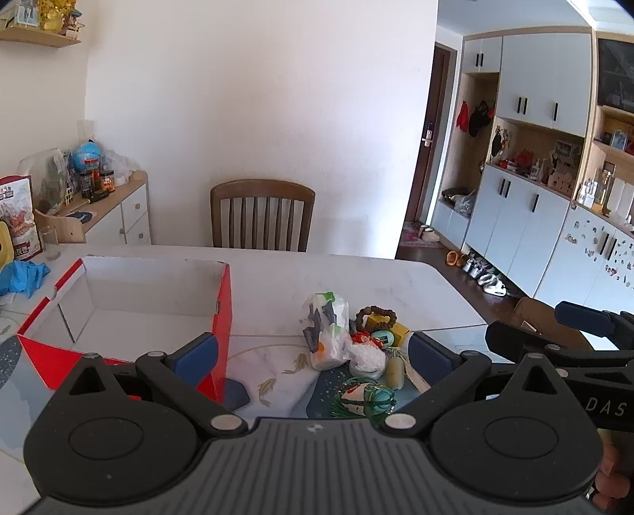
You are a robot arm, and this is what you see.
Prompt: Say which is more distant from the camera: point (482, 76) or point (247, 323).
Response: point (482, 76)

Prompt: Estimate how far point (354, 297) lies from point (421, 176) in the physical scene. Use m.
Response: 2.94 m

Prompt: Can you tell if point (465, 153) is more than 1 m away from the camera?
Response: yes

